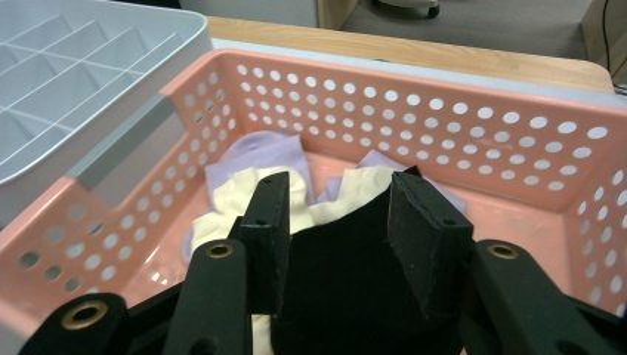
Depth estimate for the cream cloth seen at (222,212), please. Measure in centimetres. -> 22.8 centimetres.
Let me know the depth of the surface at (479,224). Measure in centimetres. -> The depth is 22.6 centimetres.
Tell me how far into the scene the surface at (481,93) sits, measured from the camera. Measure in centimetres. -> 19.4 centimetres or so.
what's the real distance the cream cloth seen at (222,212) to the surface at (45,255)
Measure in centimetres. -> It's about 9.9 centimetres.
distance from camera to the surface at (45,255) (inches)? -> Estimated at 6.5 inches.
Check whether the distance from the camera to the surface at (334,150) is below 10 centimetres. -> no
